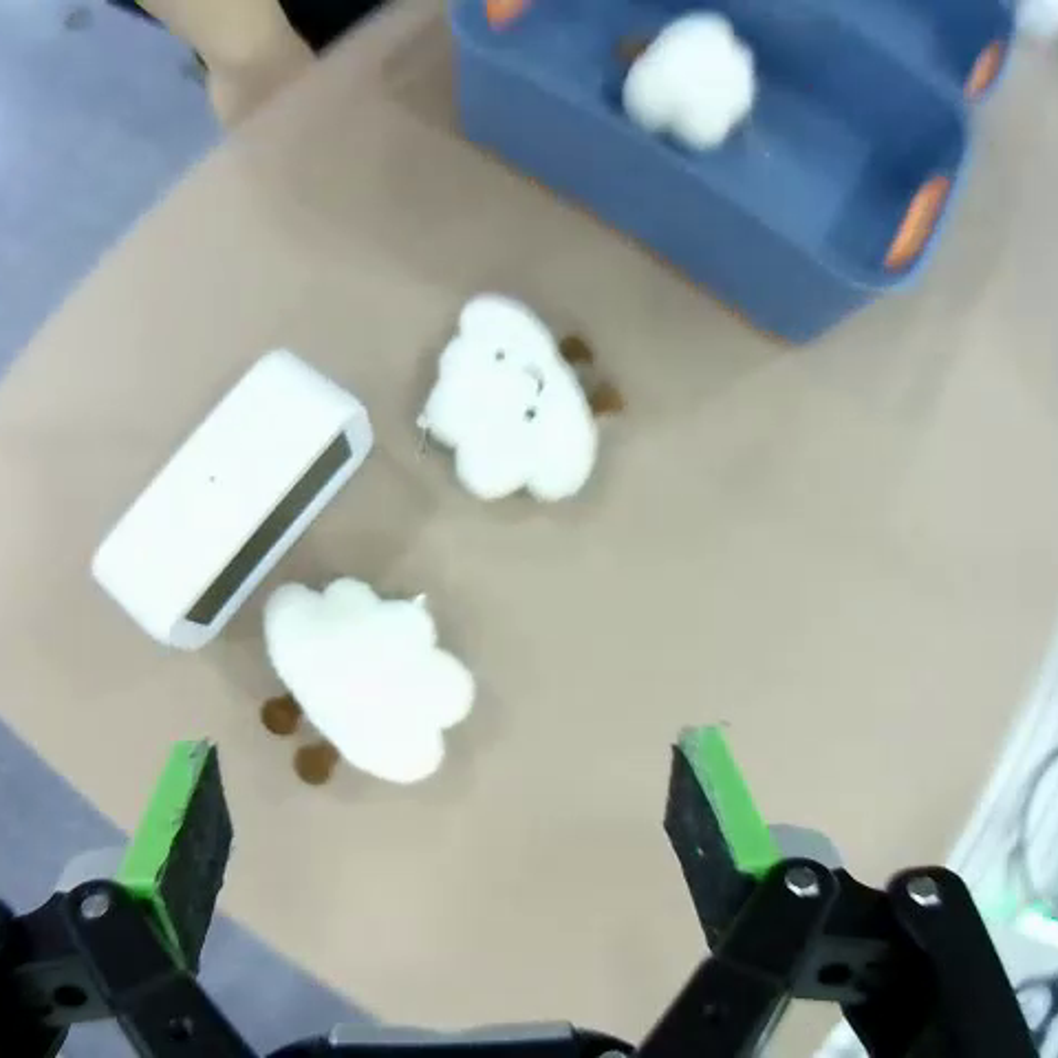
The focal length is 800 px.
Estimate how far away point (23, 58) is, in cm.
143.9
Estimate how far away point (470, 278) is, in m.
0.42
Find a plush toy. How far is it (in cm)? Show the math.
Position in the image: (360, 662)
Opposite edges: (281, 681), (472, 681)
Size in the image = 472 − 281 = 191 px
Real size ≈ 8.6 cm
Distance from the camera = focal length × real size ÷ size in the image = 800 × 8.6 ÷ 191 = 36.0 cm
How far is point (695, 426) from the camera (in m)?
0.41
